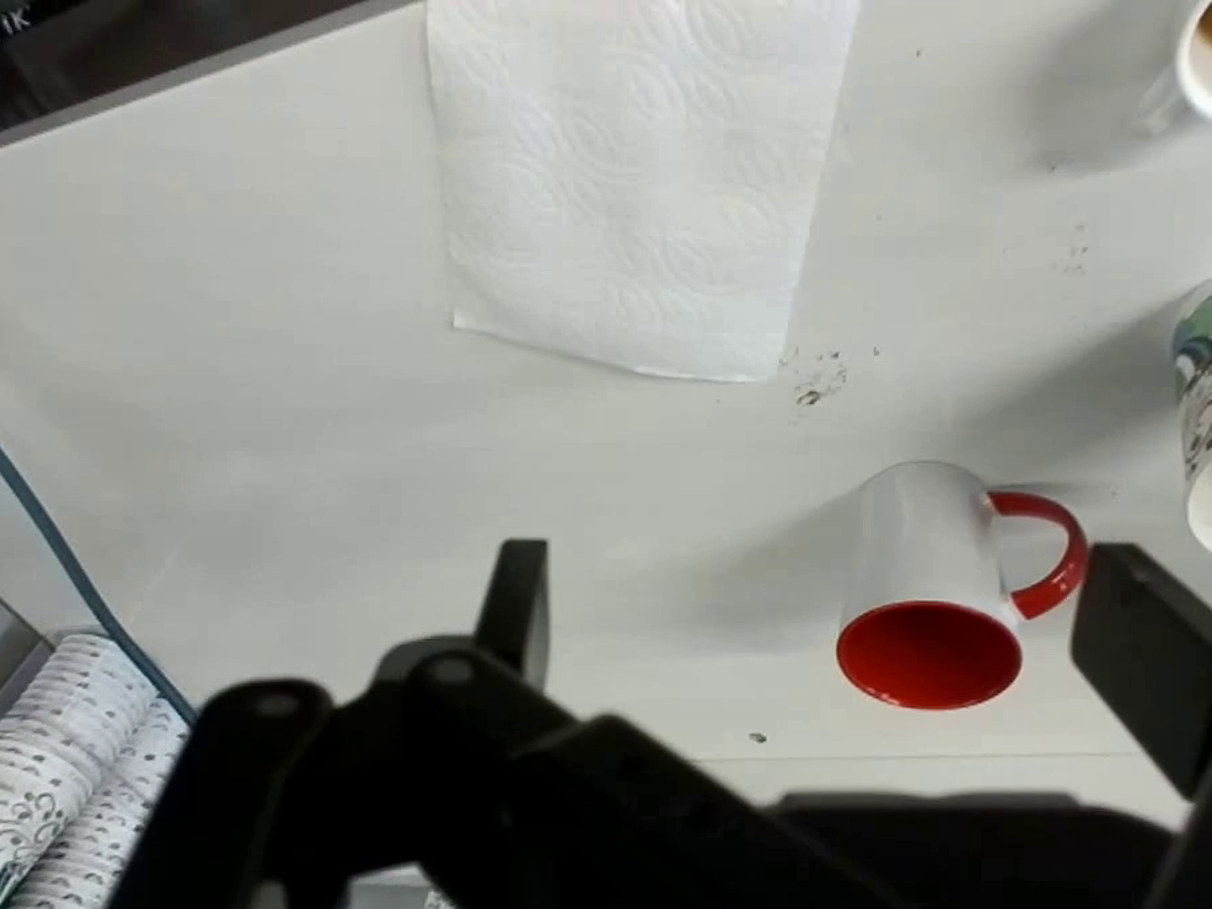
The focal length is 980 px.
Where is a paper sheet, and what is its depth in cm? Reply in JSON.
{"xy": [638, 189], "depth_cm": 46.0}
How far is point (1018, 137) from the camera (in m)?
0.411
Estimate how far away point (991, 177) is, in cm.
42.5
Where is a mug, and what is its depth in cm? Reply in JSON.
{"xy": [920, 552], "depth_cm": 48.8}
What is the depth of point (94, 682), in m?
0.805
